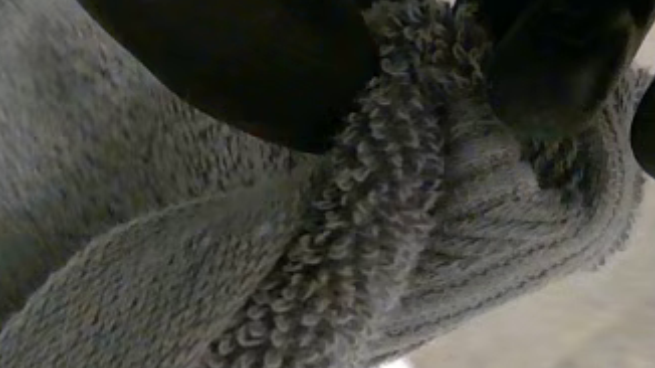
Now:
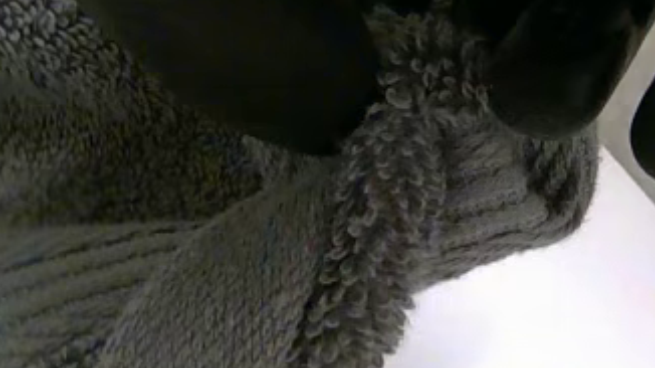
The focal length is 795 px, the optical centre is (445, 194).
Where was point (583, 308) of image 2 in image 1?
out of view
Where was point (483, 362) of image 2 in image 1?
out of view
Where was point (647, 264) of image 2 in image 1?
out of view
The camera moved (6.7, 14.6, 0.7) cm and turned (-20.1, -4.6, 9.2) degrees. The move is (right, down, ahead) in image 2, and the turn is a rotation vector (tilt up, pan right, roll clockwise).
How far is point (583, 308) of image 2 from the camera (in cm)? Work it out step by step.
Same point in image 1: out of view, so can't triangulate
Estimated depth ≈ 42.8 cm
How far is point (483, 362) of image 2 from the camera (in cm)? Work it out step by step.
Same point in image 1: out of view, so can't triangulate
Estimated depth ≈ 33.2 cm
